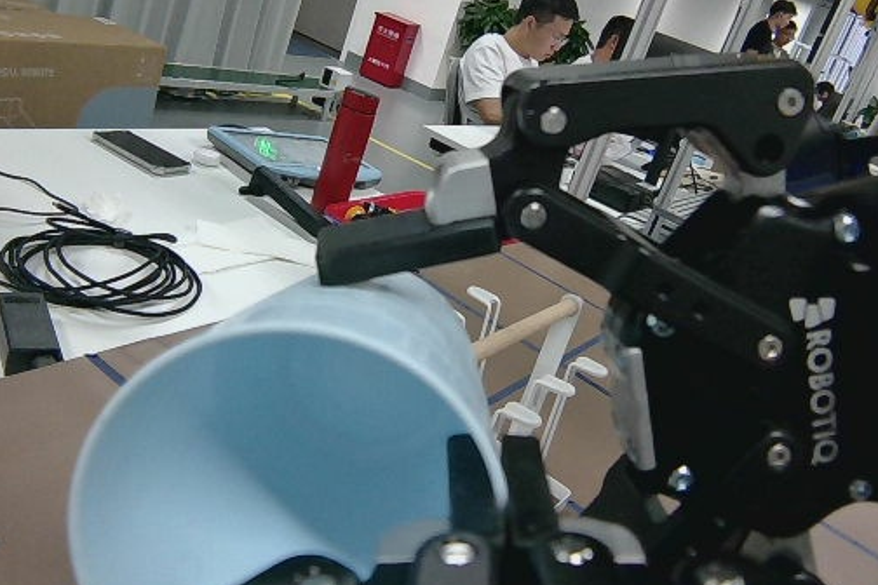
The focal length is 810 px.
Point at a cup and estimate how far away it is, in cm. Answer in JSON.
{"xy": [283, 436], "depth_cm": 20.0}
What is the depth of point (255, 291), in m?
1.06
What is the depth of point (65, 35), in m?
2.96
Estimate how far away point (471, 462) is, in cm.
14.4
